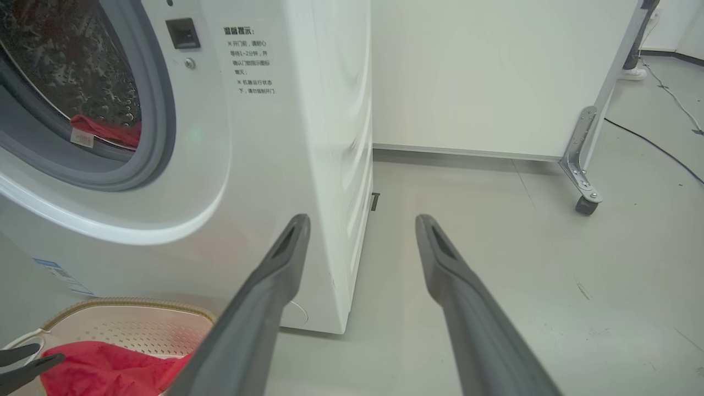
What's the distance to the surface at (566, 138) from the camera position, in inches?
Answer: 28.5 in.
Give me the range from the camera to the surface at (467, 23). Answer in inches.
Answer: 23.6 in.
closer one? the surface at (259, 315) / the surface at (322, 32)
Answer: The surface at (259, 315).
Does the surface at (353, 159) lie farther from the camera than the surface at (598, 45)?
Answer: No.
depth of the surface at (535, 197)
Answer in inches.
Answer: 30.6 in.
